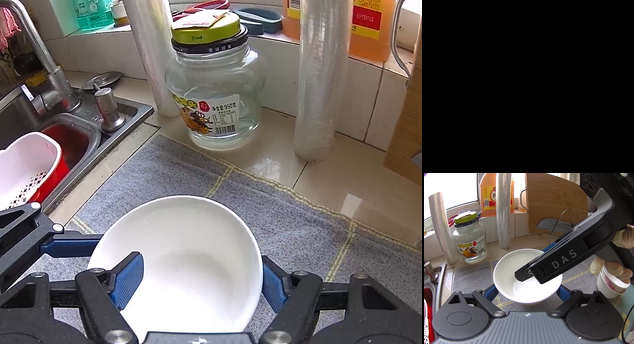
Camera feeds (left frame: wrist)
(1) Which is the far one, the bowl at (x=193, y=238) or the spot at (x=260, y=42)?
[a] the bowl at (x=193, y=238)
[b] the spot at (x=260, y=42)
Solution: [b] the spot at (x=260, y=42)
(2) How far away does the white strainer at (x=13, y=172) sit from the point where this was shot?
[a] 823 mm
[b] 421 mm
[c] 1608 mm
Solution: [b] 421 mm
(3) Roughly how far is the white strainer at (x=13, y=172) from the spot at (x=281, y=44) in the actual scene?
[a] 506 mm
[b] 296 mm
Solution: [a] 506 mm
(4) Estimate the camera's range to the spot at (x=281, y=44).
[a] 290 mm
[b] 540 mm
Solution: [a] 290 mm
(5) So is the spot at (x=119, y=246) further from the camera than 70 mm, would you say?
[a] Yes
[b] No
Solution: [a] Yes
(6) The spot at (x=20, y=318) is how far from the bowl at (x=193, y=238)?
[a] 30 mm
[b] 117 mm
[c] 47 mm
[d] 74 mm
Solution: [b] 117 mm
